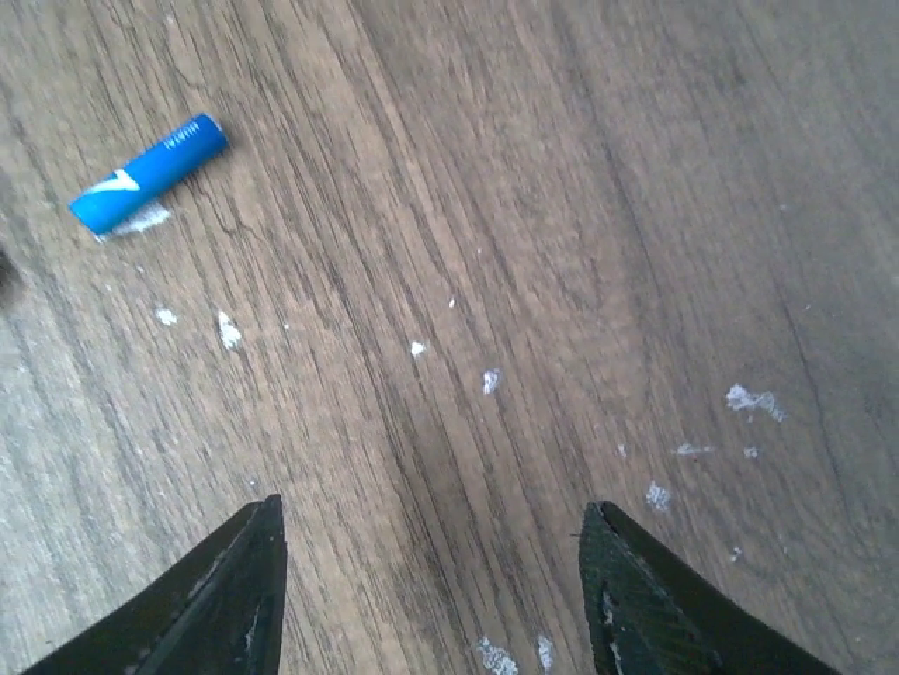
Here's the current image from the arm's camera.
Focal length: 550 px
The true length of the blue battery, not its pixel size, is 1.7 inches.
